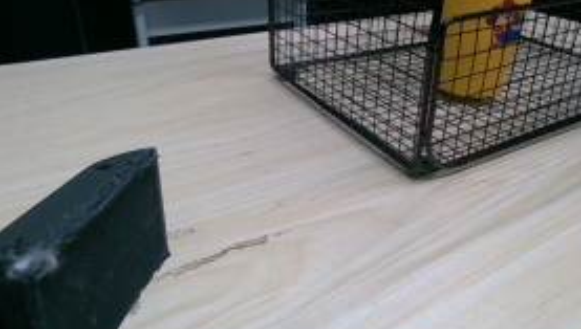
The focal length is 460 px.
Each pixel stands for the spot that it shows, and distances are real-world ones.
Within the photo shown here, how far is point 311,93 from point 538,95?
0.202 metres

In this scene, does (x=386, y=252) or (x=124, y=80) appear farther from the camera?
(x=124, y=80)

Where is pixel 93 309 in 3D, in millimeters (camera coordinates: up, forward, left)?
(-21, 72, 29)

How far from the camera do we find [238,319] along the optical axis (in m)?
0.191

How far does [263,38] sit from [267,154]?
0.837 ft

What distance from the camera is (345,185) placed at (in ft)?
0.884

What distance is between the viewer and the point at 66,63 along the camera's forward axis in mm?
436

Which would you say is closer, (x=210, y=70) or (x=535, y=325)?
(x=535, y=325)

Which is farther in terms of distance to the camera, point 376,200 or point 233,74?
point 233,74

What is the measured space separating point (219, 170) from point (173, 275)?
8.6cm

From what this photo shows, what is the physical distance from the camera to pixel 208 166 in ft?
0.950

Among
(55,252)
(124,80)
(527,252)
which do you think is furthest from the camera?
(124,80)

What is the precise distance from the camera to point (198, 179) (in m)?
0.278

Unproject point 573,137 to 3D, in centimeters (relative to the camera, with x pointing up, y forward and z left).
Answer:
(2.0, 31.7, -21.1)

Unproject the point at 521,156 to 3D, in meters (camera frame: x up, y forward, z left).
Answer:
(0.005, 0.294, -0.157)

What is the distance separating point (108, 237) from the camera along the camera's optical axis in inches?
2.94

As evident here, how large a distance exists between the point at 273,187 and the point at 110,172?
19.1cm

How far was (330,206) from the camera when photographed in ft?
0.829

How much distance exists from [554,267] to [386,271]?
8.1 cm

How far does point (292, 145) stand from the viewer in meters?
0.311

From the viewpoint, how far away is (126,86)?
39.3 centimetres

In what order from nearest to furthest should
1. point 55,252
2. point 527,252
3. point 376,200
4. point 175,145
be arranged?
1. point 55,252
2. point 527,252
3. point 376,200
4. point 175,145
